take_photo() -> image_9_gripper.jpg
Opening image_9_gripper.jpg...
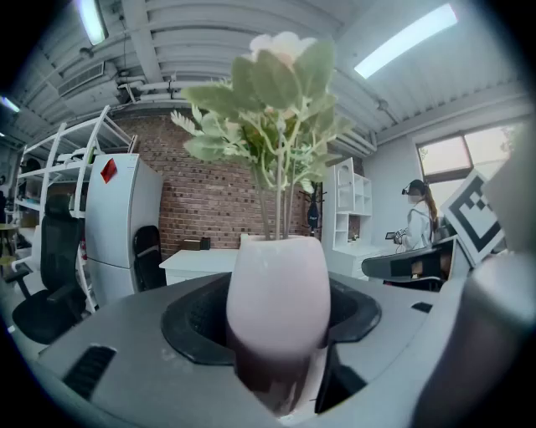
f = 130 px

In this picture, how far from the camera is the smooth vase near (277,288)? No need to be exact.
Its depth is about 7 cm.

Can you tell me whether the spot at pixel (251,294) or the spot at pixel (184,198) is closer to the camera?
Should be the spot at pixel (251,294).

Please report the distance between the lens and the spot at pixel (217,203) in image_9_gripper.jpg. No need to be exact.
Somewhere near 139 cm.

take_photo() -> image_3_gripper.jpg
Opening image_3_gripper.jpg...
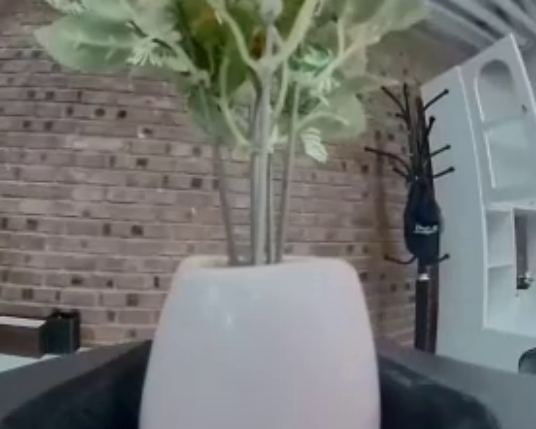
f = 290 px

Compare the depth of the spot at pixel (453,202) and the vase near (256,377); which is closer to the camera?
The nearer one is the vase near (256,377).

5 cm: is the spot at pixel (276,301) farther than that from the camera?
Yes

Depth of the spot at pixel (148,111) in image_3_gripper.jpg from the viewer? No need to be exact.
I'd say 98 cm.

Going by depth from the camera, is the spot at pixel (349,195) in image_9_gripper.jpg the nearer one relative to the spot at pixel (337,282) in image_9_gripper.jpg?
No

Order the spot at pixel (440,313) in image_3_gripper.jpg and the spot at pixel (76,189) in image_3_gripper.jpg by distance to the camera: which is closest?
It looks like the spot at pixel (76,189) in image_3_gripper.jpg is nearer.

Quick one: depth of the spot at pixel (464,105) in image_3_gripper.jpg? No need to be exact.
The depth is 115 cm.

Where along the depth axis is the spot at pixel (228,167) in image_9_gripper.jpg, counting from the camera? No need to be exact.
It's about 144 cm away.

